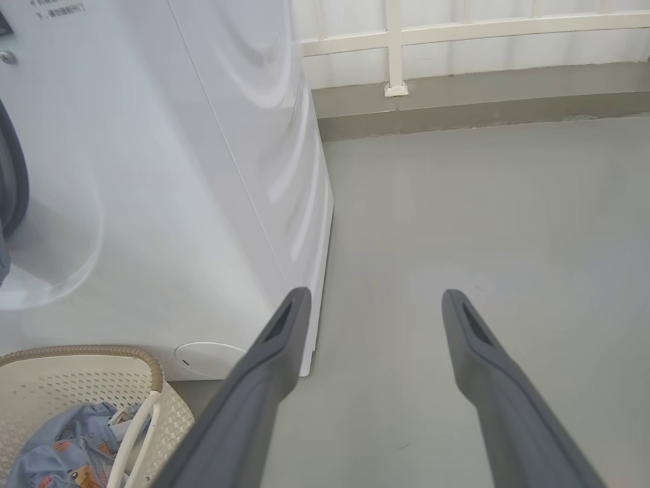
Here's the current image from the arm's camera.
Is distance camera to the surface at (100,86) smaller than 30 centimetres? yes
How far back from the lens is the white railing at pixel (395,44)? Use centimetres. 84.6
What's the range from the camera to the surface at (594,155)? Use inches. 27.6
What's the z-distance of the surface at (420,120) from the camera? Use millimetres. 895
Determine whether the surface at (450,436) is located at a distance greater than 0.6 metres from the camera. no
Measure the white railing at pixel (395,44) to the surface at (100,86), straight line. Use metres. 0.835
